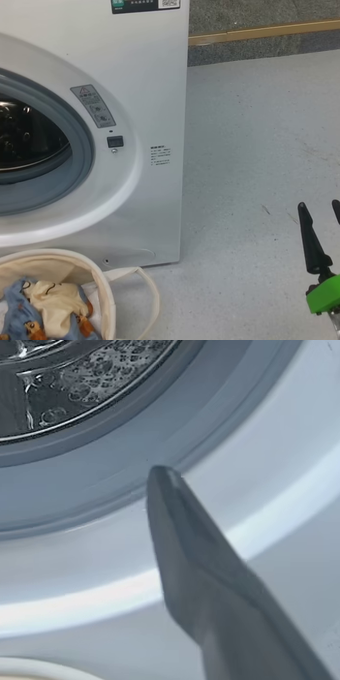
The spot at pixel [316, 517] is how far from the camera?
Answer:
35.1 cm
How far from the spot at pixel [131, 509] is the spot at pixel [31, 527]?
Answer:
6.7 cm
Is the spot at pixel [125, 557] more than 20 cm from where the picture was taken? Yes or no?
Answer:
yes
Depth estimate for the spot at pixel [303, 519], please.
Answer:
35.1 cm
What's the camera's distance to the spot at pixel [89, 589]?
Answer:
37.9 cm
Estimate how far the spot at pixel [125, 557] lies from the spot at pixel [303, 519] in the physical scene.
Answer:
12.1 cm
